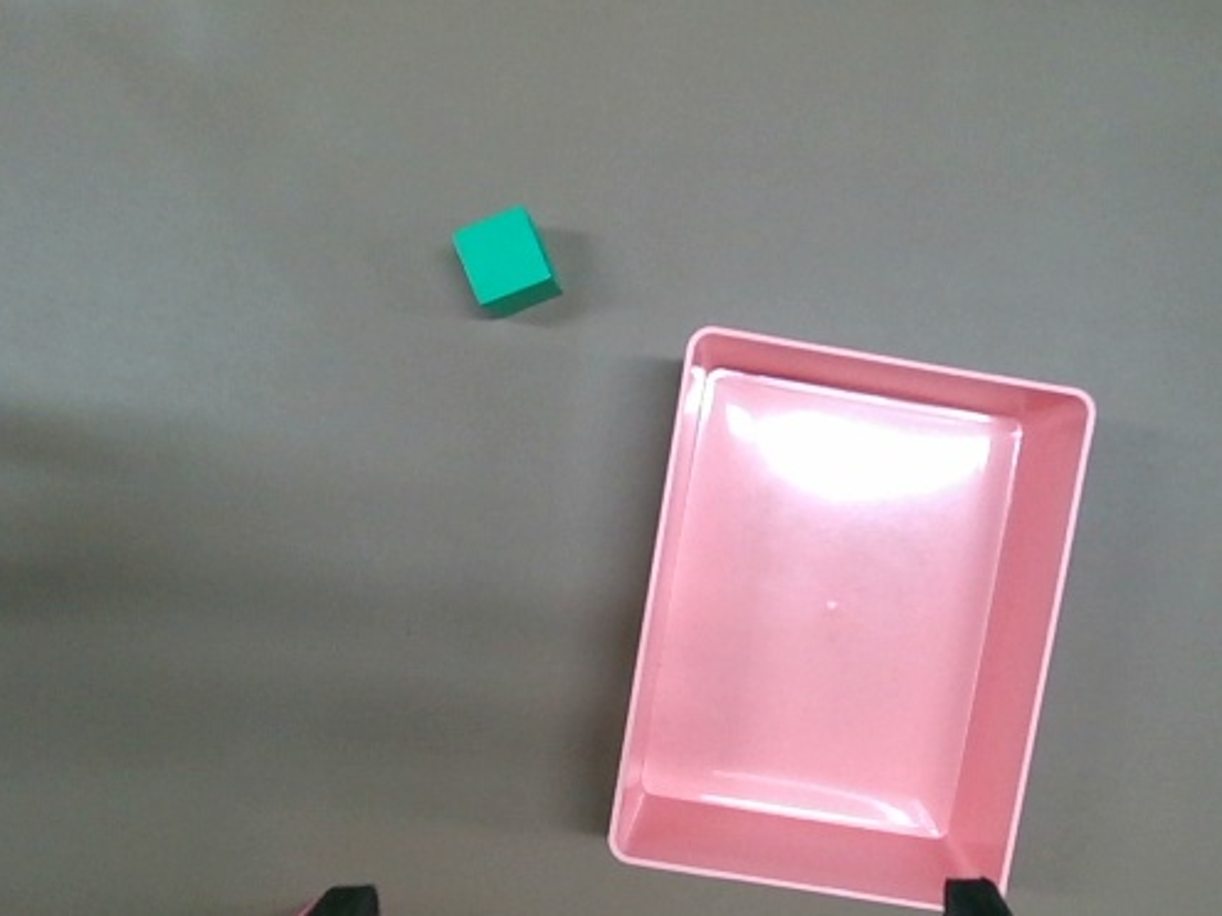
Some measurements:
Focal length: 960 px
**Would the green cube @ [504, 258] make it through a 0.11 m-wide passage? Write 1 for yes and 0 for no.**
1

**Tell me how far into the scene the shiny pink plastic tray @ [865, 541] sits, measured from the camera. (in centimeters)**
Approximately 65.5 cm

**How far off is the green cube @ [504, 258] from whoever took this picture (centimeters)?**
Approximately 59.2 cm

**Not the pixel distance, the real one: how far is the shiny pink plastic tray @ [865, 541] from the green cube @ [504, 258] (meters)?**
Approximately 0.298 m

